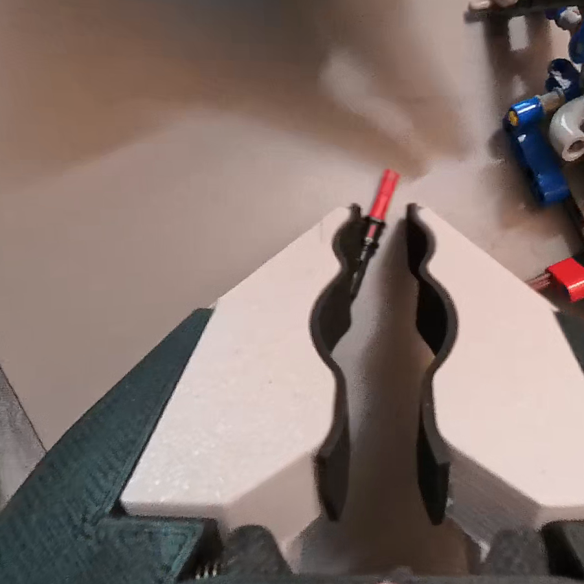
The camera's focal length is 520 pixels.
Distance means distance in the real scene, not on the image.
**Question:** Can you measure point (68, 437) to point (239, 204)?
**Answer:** The distance is about 3.6 in.

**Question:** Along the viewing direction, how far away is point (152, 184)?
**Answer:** Around 6.2 in.

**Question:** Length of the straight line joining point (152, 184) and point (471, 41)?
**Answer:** Around 4.4 in, point to point.

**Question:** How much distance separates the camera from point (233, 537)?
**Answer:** Around 2.5 in.

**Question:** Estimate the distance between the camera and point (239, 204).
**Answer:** Depth: 6.1 in.

